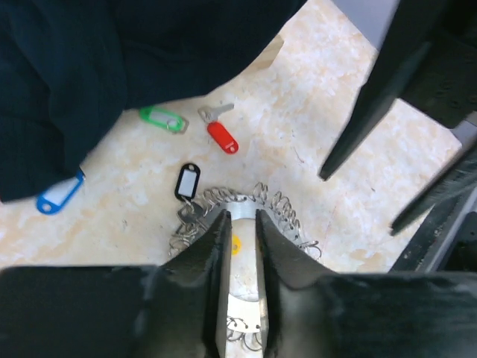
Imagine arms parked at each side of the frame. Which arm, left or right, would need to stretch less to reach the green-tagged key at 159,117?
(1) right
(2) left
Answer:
(2)
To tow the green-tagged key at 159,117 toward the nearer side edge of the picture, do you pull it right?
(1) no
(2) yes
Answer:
(1)
